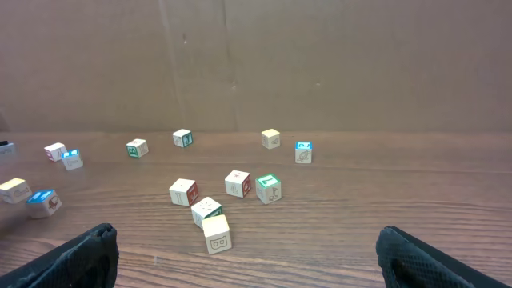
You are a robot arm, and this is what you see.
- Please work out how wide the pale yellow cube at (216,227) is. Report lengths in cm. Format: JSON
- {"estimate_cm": 2.9}
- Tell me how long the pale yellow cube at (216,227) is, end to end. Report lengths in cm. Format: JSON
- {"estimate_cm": 4.2}
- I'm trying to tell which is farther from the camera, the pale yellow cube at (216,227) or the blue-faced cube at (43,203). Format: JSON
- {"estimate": "blue-faced cube"}
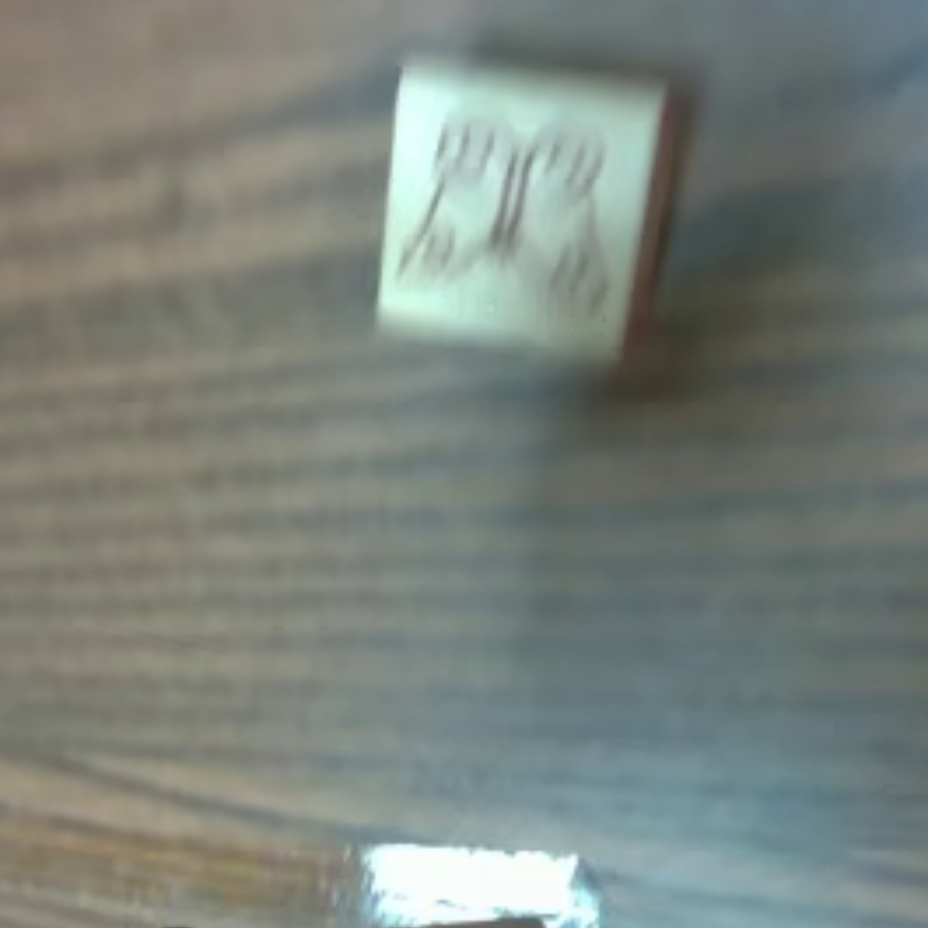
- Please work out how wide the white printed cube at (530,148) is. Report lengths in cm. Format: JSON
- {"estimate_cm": 3.2}
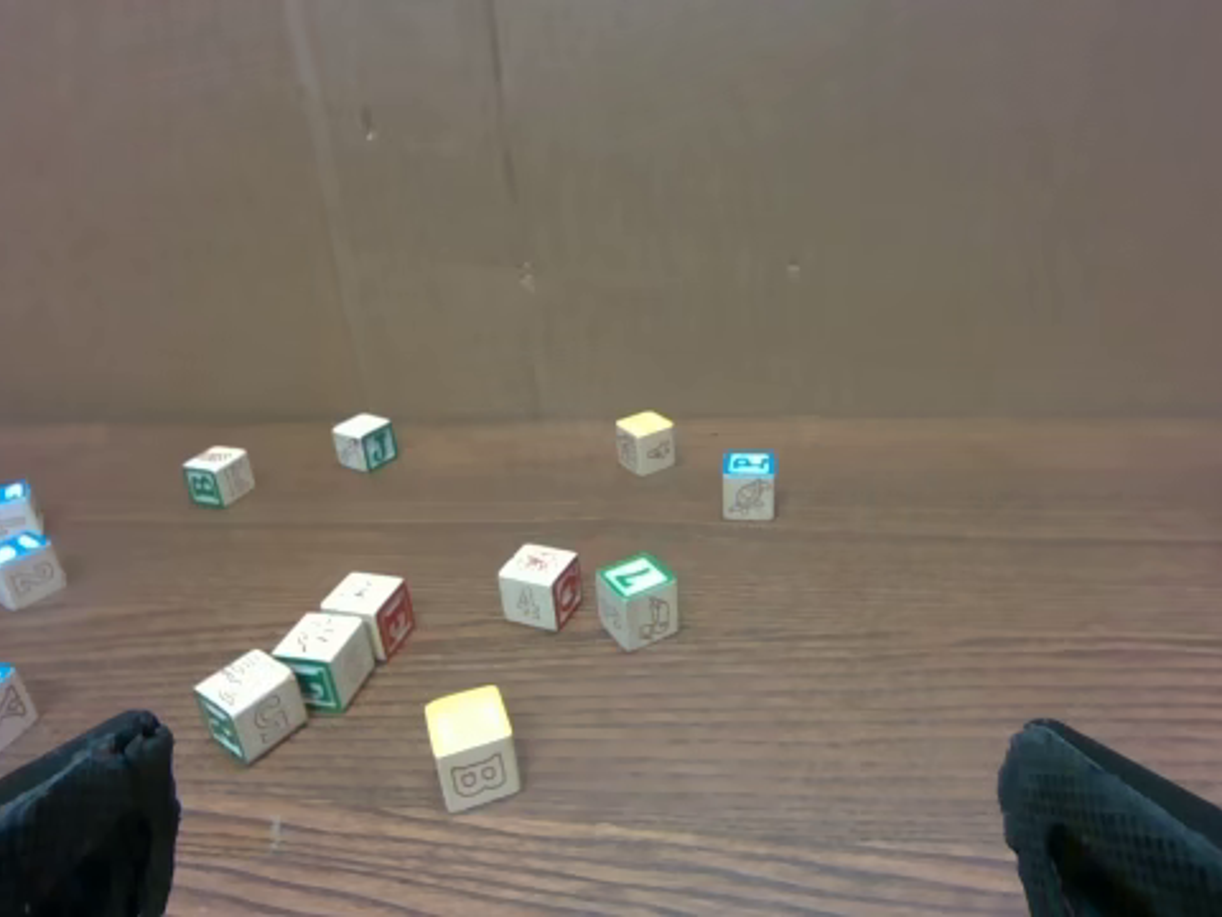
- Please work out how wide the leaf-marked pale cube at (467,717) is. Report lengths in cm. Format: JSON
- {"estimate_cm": 2.9}
